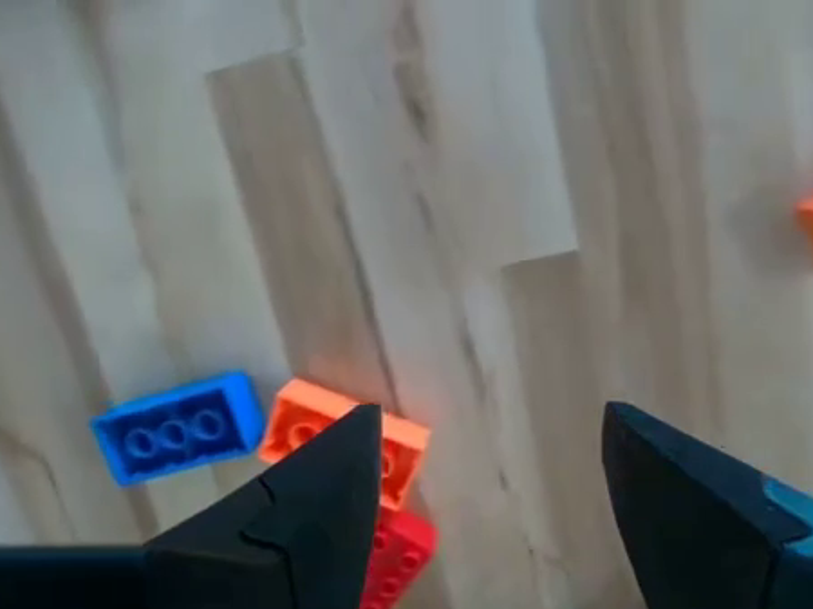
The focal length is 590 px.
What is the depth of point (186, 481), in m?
0.28
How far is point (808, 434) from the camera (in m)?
0.26
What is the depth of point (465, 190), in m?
0.24
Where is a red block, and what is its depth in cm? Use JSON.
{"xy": [405, 532], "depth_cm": 26.1}
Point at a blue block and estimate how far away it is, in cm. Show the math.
Location: (176, 430)
Opposite edges: (103, 451), (259, 408)
Size in pixels = sqrt((259 - 103)**2 + (451 - 408)**2) = 162 px
Physical size ~ 7.0 cm
Distance = focal length * physical size / size in pixels = 590 * 7.0 / 162 = 25.5 cm
